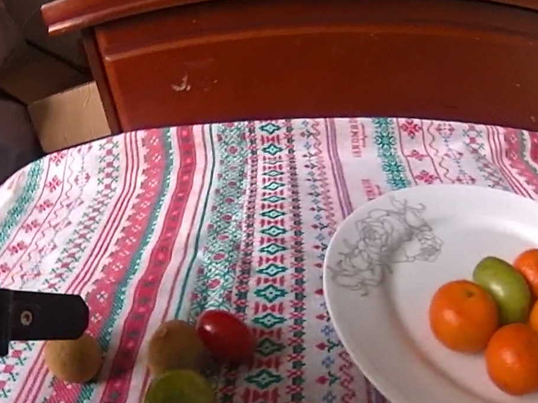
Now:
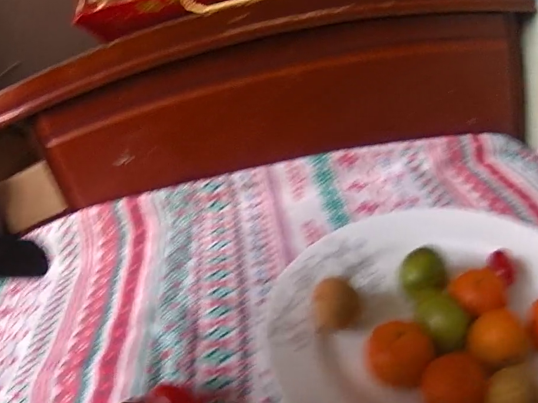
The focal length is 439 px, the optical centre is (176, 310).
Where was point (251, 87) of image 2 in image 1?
[327, 36]
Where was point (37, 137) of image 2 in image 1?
[96, 49]
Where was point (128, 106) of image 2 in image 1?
[197, 33]
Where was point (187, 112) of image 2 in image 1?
[257, 49]
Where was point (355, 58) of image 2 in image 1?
[433, 30]
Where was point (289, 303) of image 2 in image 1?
[353, 250]
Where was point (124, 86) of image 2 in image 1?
[197, 12]
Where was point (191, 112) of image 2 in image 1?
[261, 50]
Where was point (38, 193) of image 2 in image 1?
[78, 115]
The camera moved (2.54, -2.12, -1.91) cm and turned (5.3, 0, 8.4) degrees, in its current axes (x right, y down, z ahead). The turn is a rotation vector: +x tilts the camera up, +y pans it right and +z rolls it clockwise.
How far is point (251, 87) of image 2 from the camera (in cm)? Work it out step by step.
Match in image 1: (327, 36)
Lens distortion: too large to triangulate
Depth by eye ≈ 30.7 cm
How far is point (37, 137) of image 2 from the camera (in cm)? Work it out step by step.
Match in image 1: (96, 49)
Lens distortion: too large to triangulate
Depth by eye ≈ 35.2 cm
